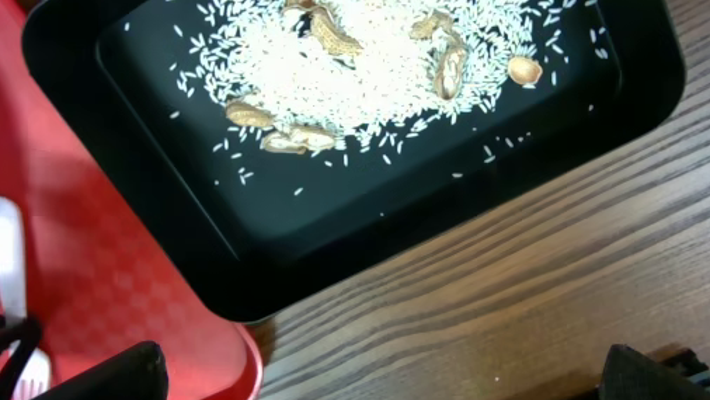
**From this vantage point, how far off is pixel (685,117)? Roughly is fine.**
It's roughly 0.24 meters from the lens.

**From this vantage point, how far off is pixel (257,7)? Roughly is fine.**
It's roughly 0.24 meters from the lens.

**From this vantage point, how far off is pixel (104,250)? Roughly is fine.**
It's roughly 0.30 meters from the lens.

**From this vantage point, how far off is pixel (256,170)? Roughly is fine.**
It's roughly 0.27 meters from the lens.

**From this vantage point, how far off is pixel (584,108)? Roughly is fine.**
It's roughly 0.24 meters from the lens.

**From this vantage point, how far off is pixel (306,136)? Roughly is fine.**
It's roughly 0.26 meters from the lens.

